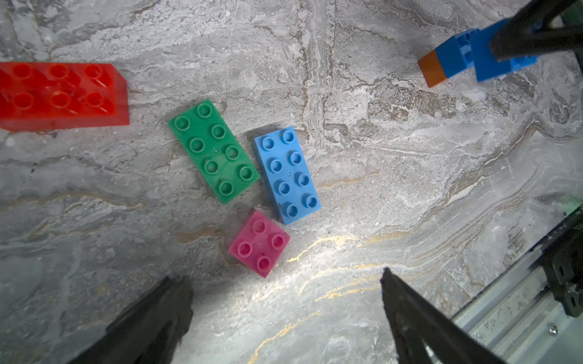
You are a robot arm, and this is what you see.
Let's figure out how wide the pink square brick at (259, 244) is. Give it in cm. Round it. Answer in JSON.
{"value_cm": 3}
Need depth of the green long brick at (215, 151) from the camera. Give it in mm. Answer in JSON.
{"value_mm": 137}
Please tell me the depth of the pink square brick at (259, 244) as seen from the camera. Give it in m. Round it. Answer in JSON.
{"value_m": 0.14}
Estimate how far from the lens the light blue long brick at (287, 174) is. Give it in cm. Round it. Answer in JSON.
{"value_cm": 15}
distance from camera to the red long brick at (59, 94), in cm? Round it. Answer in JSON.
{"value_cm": 12}
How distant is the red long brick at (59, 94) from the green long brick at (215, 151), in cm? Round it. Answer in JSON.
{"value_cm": 9}
